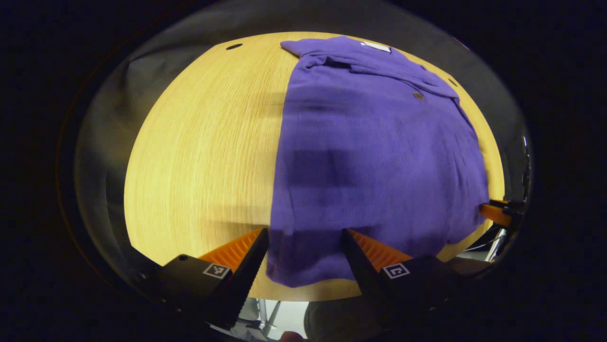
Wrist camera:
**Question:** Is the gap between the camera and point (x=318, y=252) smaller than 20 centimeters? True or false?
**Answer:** true

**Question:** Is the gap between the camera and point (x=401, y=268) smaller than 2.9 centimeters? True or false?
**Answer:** false

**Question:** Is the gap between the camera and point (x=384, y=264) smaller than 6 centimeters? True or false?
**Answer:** false

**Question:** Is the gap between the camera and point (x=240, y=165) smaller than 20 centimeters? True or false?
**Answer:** true

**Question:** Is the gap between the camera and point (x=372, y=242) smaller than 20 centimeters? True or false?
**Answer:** true

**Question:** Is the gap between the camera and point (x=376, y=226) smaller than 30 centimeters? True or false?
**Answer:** true

